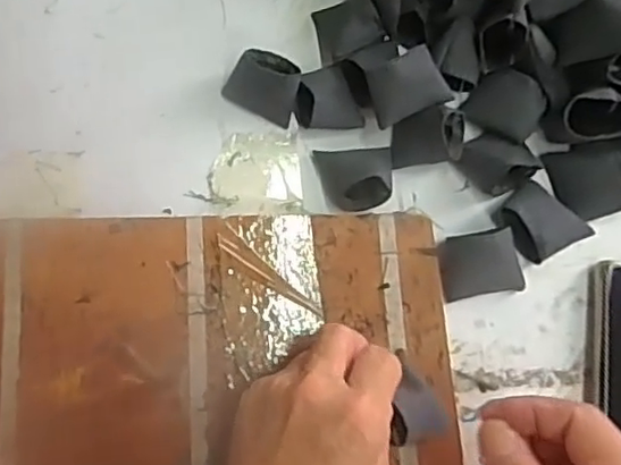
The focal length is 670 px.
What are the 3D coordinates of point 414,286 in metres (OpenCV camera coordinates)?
(0.054, 0.028, 0.397)

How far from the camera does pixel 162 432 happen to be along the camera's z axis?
35.3 centimetres

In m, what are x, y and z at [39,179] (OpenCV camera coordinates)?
(-0.161, -0.030, 0.376)

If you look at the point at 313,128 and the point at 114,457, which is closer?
the point at 114,457

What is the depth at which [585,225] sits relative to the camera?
0.423m

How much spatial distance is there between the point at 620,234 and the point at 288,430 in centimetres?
24.6

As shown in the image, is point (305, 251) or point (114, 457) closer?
point (114, 457)

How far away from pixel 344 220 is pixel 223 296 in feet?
0.268

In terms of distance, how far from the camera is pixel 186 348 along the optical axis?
363 millimetres

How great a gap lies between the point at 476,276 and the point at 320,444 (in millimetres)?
153

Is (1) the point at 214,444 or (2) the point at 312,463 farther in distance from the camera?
(1) the point at 214,444

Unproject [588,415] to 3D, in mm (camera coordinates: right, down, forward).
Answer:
(105, 70, 301)

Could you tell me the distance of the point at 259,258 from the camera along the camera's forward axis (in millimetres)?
382

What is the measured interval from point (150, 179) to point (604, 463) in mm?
252

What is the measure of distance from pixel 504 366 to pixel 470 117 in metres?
0.147

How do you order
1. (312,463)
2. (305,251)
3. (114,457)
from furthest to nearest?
(305,251), (114,457), (312,463)

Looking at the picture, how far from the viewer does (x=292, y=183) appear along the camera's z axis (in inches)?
16.04

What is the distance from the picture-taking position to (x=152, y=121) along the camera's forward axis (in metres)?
0.396

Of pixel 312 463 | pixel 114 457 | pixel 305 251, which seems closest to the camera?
pixel 312 463

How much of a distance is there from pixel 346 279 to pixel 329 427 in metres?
0.108

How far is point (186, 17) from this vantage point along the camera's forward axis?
16.40 inches

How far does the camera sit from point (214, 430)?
35.8 centimetres

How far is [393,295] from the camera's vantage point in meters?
0.394
